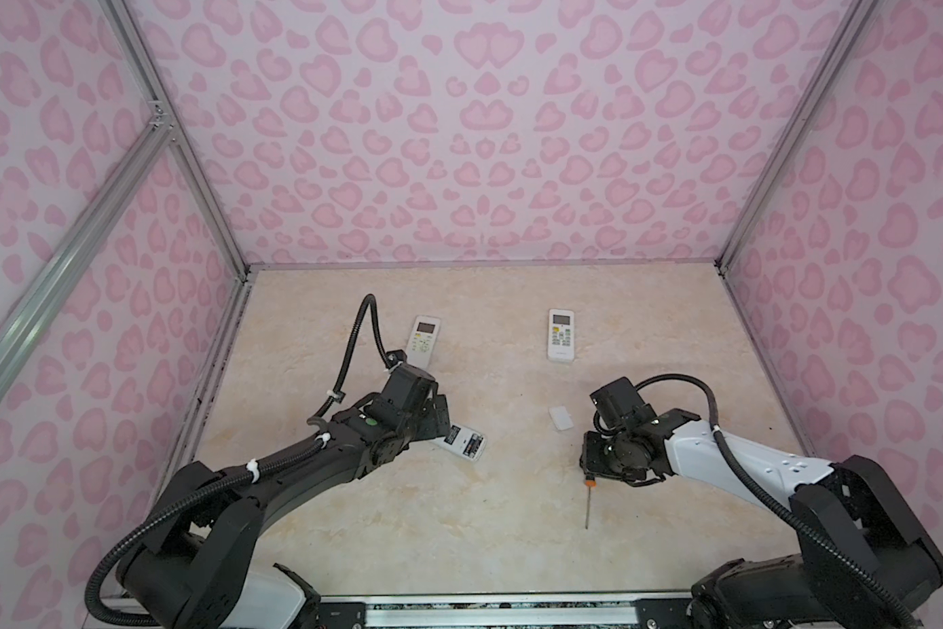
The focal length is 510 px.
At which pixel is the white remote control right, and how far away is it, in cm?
(562, 342), 106.9 cm
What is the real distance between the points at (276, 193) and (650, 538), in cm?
98.3
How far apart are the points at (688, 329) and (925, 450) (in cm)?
43.6
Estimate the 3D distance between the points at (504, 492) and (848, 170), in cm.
82.4
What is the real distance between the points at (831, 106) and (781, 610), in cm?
85.4
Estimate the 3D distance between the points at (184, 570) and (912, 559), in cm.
62.9
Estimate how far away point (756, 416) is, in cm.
98.6
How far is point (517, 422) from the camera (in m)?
0.969
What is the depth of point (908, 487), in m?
0.774
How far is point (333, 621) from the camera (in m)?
0.752
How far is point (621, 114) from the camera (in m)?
0.987
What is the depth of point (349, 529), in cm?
84.3
